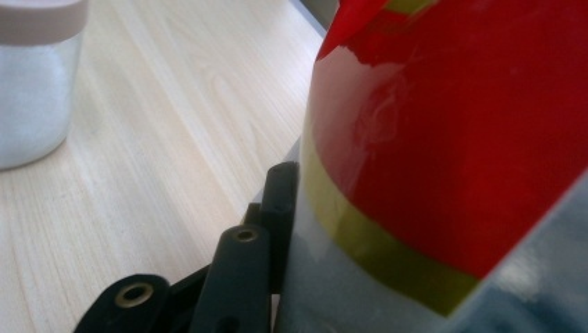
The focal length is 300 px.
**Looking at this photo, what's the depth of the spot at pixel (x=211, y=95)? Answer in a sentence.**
The distance from the camera to the spot at pixel (x=211, y=95) is 28.4 centimeters.

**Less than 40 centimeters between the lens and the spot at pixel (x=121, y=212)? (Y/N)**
Y

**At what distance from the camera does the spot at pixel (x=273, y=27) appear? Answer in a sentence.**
In camera coordinates, the spot at pixel (x=273, y=27) has a depth of 48.3 centimeters.

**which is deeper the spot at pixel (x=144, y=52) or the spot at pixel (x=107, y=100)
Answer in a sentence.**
Of the spot at pixel (x=144, y=52) and the spot at pixel (x=107, y=100), the one farther from the camera is the spot at pixel (x=144, y=52).

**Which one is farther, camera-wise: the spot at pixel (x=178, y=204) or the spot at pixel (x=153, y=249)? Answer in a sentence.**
Measured from the camera, the farther of the spot at pixel (x=178, y=204) and the spot at pixel (x=153, y=249) is the spot at pixel (x=178, y=204).

